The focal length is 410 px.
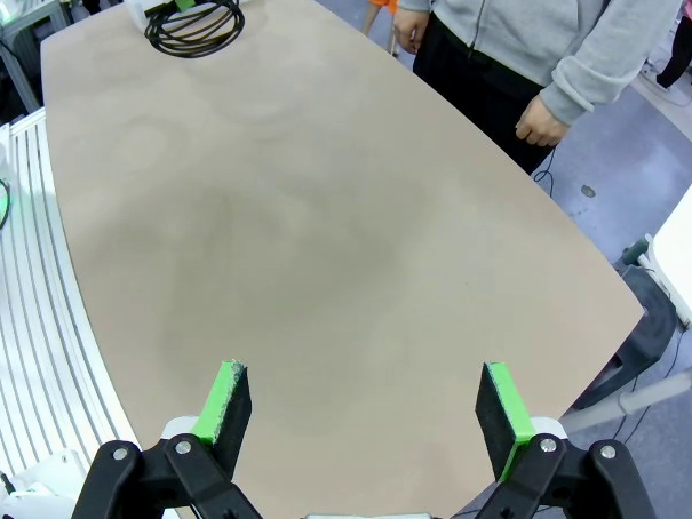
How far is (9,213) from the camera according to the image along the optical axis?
2.106 ft

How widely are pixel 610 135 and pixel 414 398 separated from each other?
7.972ft

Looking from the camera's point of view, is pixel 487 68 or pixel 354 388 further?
pixel 487 68

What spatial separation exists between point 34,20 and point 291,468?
6.684ft

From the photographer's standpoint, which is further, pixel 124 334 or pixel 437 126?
pixel 437 126

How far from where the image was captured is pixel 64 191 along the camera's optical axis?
49.1 cm

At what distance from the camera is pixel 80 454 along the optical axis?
45.2 centimetres

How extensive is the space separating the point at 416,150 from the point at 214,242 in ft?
0.99

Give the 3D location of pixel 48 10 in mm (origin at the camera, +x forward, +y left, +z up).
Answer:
(1238, 1319, 1108)

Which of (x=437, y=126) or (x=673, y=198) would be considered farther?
(x=673, y=198)

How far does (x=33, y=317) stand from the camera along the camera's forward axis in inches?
21.46

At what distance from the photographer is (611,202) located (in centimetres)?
177.9

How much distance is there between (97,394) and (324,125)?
1.688ft

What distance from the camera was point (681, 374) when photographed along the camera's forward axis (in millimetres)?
638

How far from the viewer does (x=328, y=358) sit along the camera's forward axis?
41.0cm

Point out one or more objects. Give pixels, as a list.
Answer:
- held cable (195, 17)

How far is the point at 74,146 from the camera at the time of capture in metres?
0.54

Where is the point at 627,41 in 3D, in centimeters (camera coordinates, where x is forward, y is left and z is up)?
(48.0, -44.3, 34.8)
